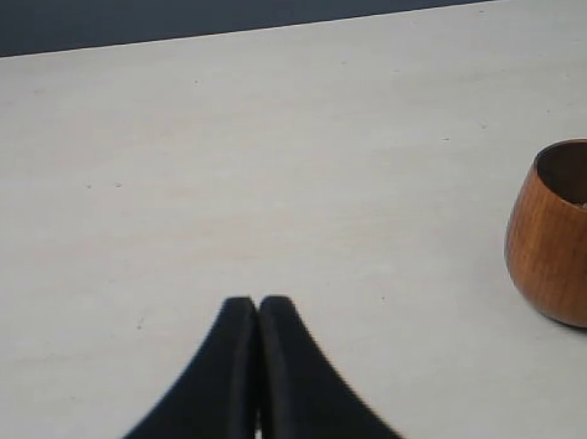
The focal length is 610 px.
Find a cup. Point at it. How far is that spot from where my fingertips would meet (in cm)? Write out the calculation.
Where the fingertips would meet: at (258, 343), depth ~ 12.0 cm
Cup: at (583, 233), depth ~ 27.2 cm
Ahead = object depth - fingertip depth = 27.2 - 12.0 = 15.2 cm
Right of the fingertips ~ 14.6 cm
Down from the fingertips ~ -0.9 cm
Straight-line distance = sqrt(ahead**2 + right**2 + down**2) = sqrt(15.2**2 + 14.6**2 + (-0.9)**2) = 21.1 cm
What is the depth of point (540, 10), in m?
0.661
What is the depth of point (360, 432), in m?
0.072
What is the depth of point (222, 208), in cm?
41.4
